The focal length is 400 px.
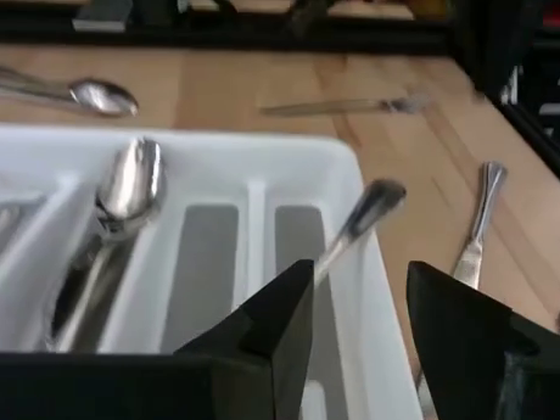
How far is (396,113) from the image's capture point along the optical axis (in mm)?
379

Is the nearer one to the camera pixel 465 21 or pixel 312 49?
pixel 465 21

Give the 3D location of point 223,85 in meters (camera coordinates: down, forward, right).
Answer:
(-0.123, 0.395, -0.055)

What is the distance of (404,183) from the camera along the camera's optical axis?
307 mm

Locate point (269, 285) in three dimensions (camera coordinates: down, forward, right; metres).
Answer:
(0.017, 0.088, -0.002)

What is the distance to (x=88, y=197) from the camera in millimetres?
272

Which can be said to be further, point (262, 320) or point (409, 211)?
point (409, 211)

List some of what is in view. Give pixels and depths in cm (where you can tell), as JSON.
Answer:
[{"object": "spoon", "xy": [119, 219], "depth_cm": 23.1}, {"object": "slim handle", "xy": [360, 219]}]

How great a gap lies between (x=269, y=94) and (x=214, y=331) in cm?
34.9

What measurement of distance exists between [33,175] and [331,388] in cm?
22.6

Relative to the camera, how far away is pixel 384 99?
15.68 inches

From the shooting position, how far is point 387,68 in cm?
44.8

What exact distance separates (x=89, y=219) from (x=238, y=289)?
0.361 feet

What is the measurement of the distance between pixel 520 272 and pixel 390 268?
3.53 inches

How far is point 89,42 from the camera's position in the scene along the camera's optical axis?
1.412 ft

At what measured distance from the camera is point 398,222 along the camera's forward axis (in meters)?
0.277

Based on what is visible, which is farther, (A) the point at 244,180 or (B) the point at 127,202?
(A) the point at 244,180

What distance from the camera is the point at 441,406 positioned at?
3.12 inches
